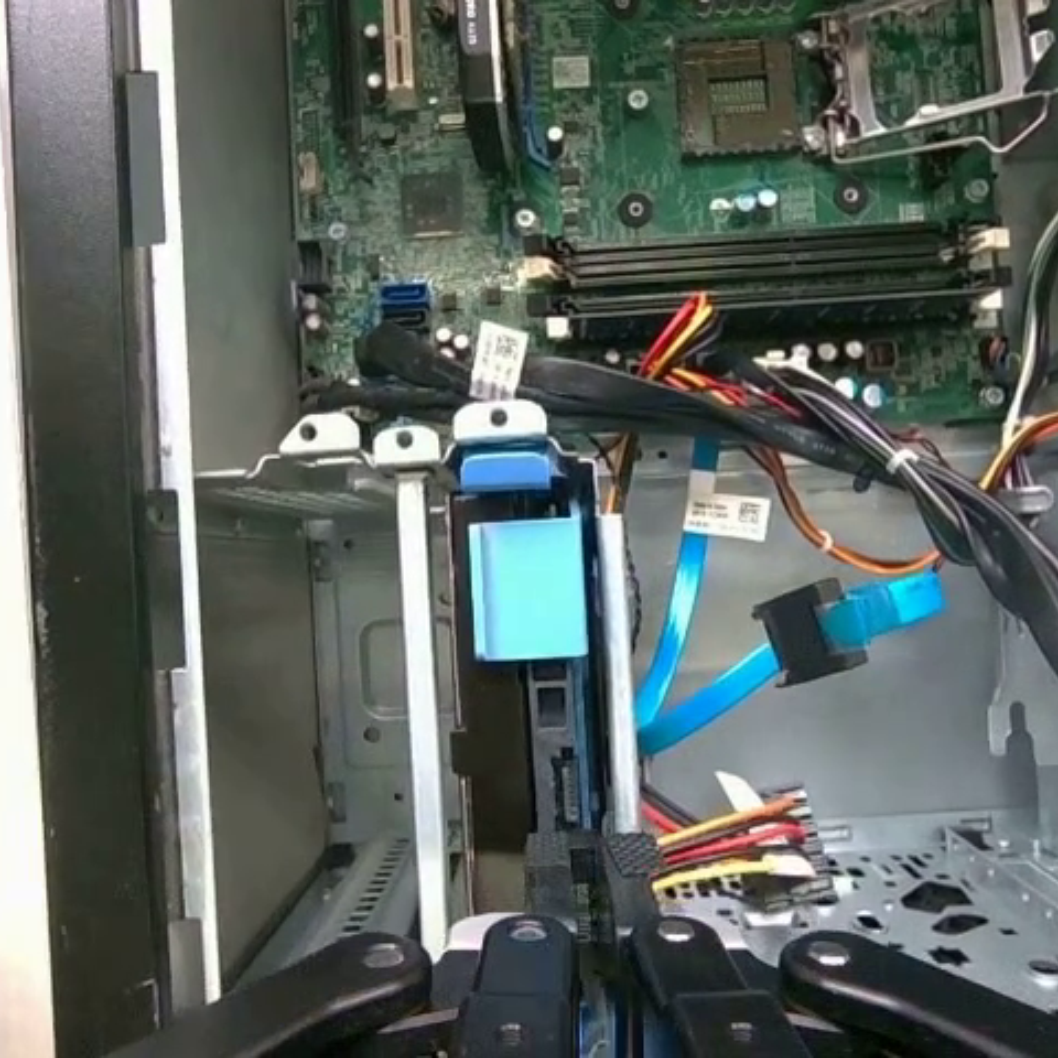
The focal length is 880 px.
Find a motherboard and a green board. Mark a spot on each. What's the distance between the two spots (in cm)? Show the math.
Motherboard: pixel (552, 170), depth ≈ 30.6 cm
Green board: pixel (587, 60), depth ≈ 30.7 cm
Gap in the image plane ≈ 4.2 cm
Depth gap = 30.7 - 30.6 = 0.1 cm
Total distance = √(gap in the image plane² + depth gap²) = √(4.2² + 0.1²) = 4.2 cm
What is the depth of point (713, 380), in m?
0.258
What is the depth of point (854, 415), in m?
0.243
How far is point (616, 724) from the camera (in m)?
0.172
